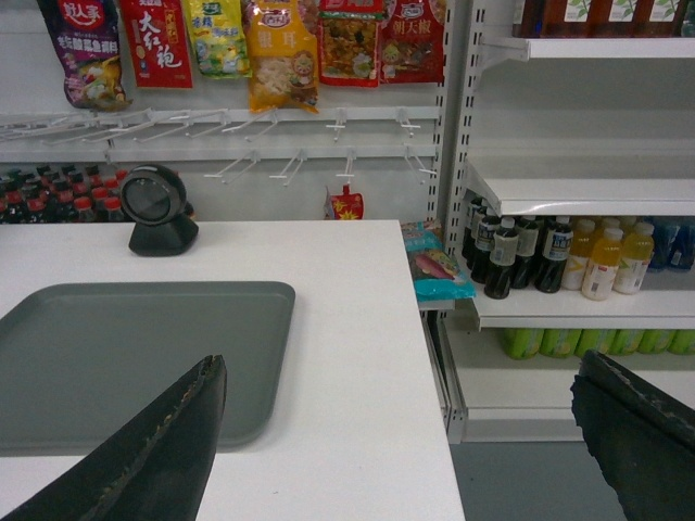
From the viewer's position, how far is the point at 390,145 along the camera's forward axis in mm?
1167

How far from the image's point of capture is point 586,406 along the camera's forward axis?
0.312ft

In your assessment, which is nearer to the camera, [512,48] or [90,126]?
[512,48]

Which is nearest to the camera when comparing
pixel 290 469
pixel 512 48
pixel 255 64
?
pixel 290 469

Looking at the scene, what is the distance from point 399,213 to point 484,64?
43.9cm

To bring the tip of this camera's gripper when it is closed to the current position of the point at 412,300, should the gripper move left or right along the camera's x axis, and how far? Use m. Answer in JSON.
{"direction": "right", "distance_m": 0.065}

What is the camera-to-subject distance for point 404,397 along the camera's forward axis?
42.6 centimetres

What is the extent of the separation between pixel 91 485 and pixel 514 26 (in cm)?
112.8

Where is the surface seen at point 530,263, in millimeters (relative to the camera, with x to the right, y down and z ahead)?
(438, -13, 1094)

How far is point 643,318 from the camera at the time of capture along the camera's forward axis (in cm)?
104.0

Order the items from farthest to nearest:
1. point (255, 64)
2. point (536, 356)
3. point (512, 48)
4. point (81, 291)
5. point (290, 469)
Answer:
point (536, 356) > point (255, 64) > point (512, 48) > point (81, 291) > point (290, 469)

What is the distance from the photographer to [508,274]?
41.99 inches

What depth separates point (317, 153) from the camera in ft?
3.845

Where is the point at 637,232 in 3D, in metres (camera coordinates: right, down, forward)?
(0.680, -0.086, 1.048)

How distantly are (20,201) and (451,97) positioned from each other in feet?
3.529

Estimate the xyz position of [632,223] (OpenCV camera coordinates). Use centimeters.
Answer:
(67.9, -11.1, 106.6)

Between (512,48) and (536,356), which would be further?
(536,356)

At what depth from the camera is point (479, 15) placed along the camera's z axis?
3.377ft

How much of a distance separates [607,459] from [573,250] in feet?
3.623

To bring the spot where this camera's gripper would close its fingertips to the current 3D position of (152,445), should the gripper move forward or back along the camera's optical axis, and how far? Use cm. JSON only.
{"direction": "back", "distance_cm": 3.1}

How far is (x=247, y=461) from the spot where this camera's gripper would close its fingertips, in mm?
315

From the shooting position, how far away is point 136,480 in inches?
2.59

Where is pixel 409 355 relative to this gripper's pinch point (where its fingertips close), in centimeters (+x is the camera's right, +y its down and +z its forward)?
(5.0, 7.3, 37.8)

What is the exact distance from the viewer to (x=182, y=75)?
3.400ft

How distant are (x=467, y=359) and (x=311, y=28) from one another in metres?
0.970

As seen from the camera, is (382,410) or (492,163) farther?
(492,163)

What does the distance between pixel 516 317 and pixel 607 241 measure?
0.280 m
